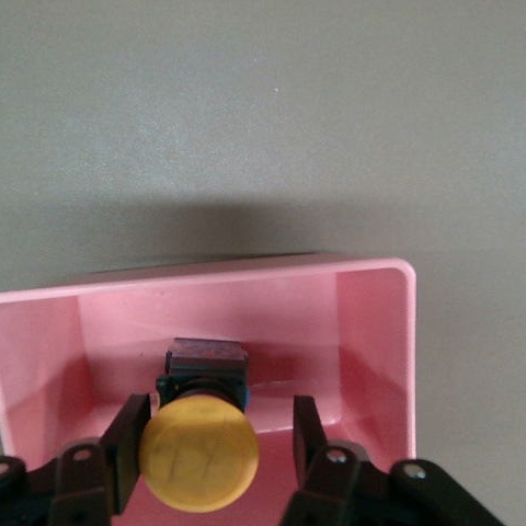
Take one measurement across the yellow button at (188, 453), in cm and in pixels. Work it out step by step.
Physical size: about 3.8 cm
Edges: (139, 453), (258, 453)
Size in pixels = 258 - 139 = 119 px
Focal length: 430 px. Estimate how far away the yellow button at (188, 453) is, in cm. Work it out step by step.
Depth = focal length * physical size / size in pixels = 430 * 3.8 / 119 = 13.7 cm
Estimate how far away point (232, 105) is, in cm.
19.8
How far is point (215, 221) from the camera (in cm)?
20.5
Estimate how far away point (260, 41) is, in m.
0.20
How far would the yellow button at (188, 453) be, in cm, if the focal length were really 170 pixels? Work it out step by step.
Depth = focal length * physical size / size in pixels = 170 * 3.8 / 119 = 5.4 cm
